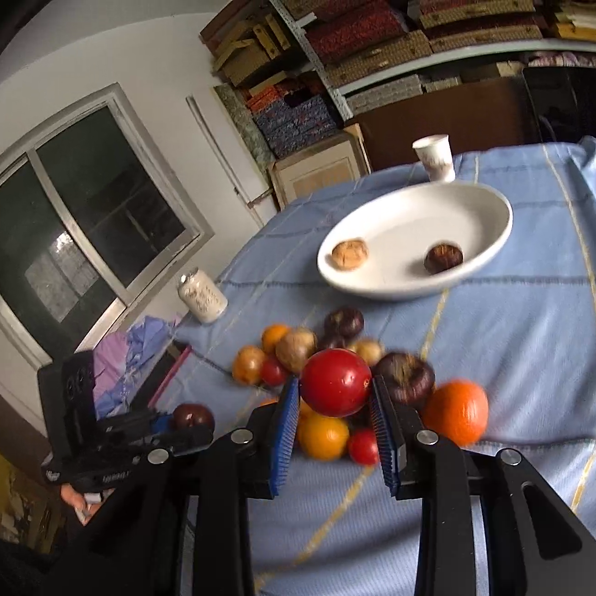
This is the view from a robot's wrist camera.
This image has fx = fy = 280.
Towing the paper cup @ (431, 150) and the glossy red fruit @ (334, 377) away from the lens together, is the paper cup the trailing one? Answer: No
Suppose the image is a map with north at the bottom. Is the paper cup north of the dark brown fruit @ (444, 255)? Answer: No
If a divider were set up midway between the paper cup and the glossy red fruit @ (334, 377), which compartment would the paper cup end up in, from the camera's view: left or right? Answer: Right
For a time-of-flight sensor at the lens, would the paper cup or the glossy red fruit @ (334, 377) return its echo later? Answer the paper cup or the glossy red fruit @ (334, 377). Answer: The paper cup
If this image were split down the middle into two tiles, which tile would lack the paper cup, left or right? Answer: Left
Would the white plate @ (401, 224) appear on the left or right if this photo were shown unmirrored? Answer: Right
